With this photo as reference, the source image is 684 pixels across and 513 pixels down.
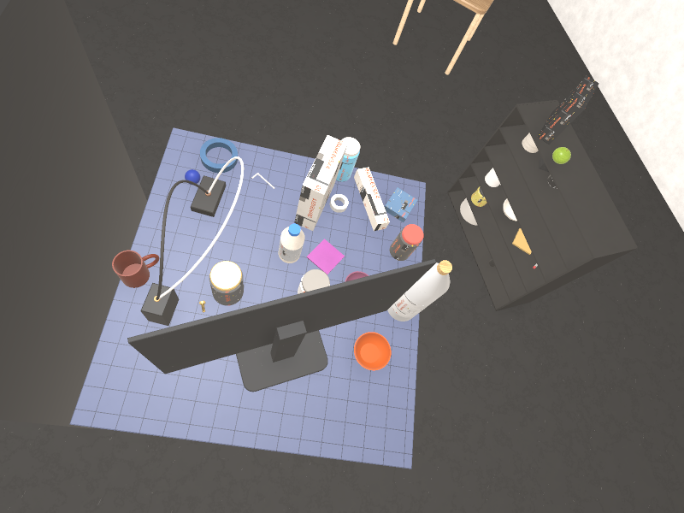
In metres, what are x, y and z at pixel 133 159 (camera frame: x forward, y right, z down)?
(2.148, -1.008, -0.470)

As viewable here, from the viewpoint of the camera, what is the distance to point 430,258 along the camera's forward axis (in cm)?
225.5

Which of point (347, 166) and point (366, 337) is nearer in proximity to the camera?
point (366, 337)

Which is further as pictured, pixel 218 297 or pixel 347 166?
pixel 347 166

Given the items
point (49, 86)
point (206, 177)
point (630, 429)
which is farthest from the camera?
point (630, 429)

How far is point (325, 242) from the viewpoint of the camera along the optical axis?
4.200 ft

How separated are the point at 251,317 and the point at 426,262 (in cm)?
32.6

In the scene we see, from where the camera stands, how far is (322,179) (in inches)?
44.01

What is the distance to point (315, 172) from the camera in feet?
3.682

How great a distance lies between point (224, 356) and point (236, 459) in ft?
3.163

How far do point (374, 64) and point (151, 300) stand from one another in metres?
2.189

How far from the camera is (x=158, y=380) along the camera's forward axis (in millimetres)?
1060

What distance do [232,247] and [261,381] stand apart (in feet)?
1.223

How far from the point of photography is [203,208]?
1.224 m

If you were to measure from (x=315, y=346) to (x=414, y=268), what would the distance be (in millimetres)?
458

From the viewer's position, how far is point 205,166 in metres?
1.294

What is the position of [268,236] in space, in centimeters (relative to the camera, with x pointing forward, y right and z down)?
(125.9, -20.7, -5.7)

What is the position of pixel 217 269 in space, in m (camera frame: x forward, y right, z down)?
(1.058, -0.297, 0.032)

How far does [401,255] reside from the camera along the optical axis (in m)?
1.267

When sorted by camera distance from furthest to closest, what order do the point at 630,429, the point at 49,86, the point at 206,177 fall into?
the point at 630,429, the point at 206,177, the point at 49,86

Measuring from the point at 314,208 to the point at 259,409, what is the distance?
20.64 inches

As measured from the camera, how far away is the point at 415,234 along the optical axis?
120.5cm

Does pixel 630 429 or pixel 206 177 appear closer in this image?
pixel 206 177
